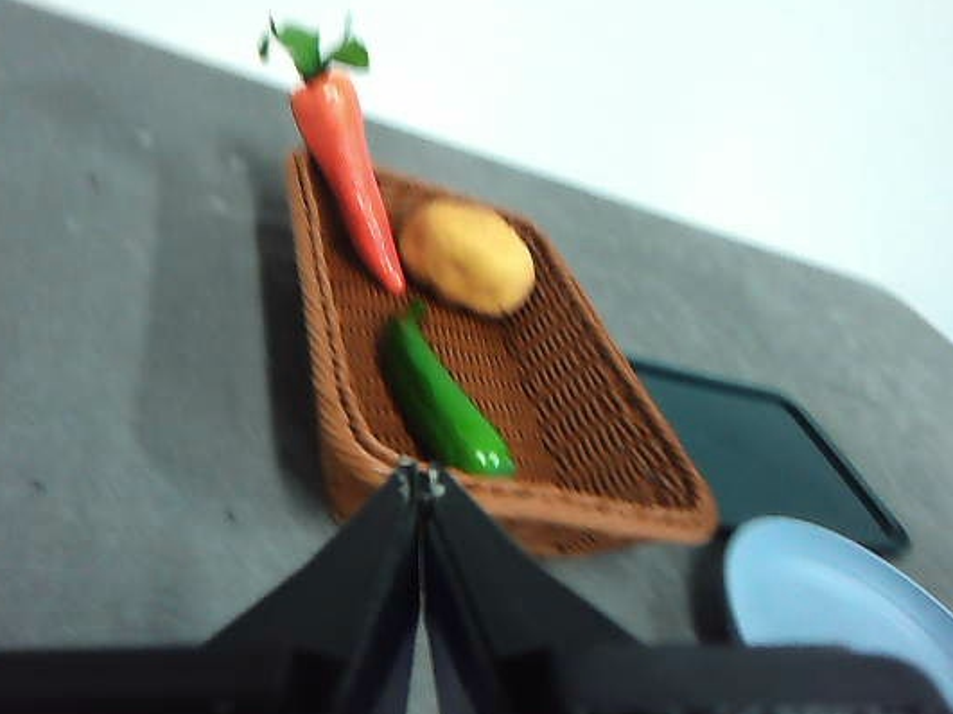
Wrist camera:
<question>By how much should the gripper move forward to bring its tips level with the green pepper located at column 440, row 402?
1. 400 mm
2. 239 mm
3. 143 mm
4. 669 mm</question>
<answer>2</answer>
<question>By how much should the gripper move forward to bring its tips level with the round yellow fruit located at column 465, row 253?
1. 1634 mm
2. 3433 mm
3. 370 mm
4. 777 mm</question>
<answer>3</answer>
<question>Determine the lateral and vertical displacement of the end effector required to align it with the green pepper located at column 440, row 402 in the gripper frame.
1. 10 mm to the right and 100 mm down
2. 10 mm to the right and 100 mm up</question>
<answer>1</answer>
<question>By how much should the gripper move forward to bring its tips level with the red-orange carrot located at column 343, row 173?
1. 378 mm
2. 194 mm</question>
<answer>1</answer>
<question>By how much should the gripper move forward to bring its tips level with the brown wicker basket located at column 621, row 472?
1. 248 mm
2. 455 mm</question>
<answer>1</answer>
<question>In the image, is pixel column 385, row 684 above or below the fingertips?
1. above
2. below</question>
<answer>2</answer>
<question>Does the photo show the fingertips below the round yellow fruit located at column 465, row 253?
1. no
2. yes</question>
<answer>2</answer>
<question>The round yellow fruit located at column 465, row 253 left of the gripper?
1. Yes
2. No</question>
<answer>2</answer>
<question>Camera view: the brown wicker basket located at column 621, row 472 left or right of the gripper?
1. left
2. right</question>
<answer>2</answer>
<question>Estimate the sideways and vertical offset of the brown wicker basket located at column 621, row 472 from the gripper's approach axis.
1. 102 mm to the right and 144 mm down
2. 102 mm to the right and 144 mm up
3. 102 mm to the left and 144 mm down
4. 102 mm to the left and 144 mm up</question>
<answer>1</answer>
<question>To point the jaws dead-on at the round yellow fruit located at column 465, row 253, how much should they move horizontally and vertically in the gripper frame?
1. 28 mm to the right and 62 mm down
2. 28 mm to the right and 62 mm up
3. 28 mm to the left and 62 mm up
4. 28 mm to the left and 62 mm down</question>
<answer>1</answer>
